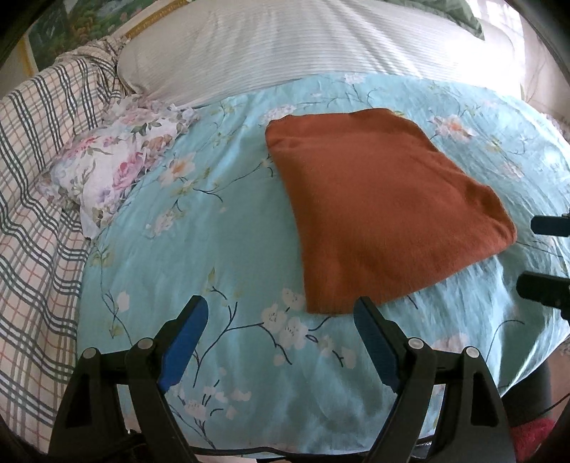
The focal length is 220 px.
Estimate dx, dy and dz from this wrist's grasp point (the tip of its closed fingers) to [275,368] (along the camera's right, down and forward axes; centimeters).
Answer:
(-0.4, 6.9, 2.5)

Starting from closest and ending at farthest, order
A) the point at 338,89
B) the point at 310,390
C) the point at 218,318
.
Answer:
the point at 310,390 < the point at 218,318 < the point at 338,89

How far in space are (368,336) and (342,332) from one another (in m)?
0.07

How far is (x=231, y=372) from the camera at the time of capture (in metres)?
0.16

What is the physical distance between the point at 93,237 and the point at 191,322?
0.43m

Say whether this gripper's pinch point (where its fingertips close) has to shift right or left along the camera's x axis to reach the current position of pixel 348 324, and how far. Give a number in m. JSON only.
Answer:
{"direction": "right", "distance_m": 0.055}

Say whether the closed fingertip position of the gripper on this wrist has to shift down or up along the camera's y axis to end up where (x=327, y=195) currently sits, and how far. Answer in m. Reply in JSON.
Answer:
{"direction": "up", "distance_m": 0.075}

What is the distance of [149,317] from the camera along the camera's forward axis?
0.690ft

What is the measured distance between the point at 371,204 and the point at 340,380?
151mm

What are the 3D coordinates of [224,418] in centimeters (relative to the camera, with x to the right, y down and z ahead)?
(-4.7, 15.1, 13.6)

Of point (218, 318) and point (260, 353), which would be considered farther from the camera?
point (218, 318)

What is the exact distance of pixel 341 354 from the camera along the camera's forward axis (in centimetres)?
15.0

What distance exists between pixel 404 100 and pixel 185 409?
2.071 ft

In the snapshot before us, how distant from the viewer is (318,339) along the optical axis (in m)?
0.16

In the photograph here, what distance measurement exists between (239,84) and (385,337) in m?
0.63

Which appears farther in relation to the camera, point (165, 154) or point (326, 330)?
point (165, 154)

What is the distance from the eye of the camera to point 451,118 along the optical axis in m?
0.30

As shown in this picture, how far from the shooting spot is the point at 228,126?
0.43 metres

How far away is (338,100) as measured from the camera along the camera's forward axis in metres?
0.40

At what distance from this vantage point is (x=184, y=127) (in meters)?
0.49

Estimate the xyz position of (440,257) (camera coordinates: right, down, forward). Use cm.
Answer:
(13.3, 1.5, 14.7)

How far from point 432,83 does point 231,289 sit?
0.69 m

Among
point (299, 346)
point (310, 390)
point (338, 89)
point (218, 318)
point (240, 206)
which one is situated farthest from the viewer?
point (338, 89)

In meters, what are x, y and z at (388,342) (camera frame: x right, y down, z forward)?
(0.043, 0.041, 0.073)

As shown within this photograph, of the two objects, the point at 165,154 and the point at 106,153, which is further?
the point at 165,154

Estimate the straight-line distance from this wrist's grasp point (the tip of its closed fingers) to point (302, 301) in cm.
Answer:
6.2

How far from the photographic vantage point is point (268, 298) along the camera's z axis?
196 mm
